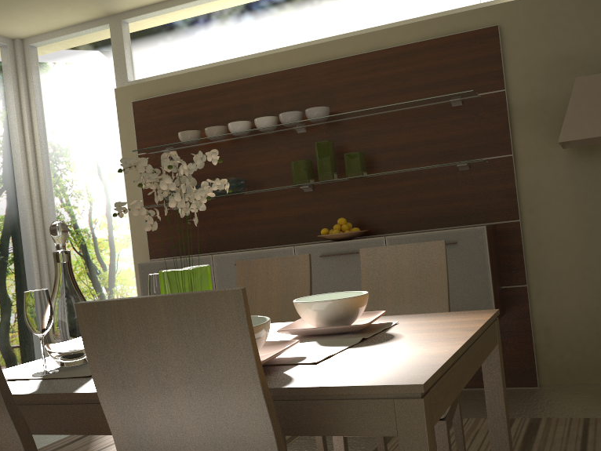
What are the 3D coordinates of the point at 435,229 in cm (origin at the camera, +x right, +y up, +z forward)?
(87, -3, 445)

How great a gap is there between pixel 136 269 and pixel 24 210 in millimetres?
1182

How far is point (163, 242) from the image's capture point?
5309 millimetres

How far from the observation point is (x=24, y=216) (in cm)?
588

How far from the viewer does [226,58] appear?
5222mm

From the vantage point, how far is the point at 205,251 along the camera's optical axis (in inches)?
203

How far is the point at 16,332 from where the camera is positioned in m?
5.66

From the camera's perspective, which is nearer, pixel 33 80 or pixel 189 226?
pixel 189 226

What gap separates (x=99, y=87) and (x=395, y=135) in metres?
2.57

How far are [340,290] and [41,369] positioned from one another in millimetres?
2513

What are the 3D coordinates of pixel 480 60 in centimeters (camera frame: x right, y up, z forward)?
(112, 103, 430)

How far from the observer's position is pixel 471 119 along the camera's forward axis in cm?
433

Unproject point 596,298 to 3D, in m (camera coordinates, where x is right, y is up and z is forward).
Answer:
(1.78, -0.44, 4.10)

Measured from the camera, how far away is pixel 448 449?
226 cm

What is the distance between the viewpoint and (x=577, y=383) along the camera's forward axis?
13.7 feet

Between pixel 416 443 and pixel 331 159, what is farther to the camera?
pixel 331 159

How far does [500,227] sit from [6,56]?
167 inches

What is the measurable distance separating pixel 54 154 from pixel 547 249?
402 cm

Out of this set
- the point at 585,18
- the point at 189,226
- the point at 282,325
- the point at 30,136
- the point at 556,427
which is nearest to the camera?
the point at 282,325

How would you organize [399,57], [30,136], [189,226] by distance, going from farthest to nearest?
1. [30,136]
2. [189,226]
3. [399,57]

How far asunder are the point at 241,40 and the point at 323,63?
0.78 meters

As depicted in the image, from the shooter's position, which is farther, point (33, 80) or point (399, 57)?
point (33, 80)

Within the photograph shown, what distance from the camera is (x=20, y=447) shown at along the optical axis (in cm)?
144
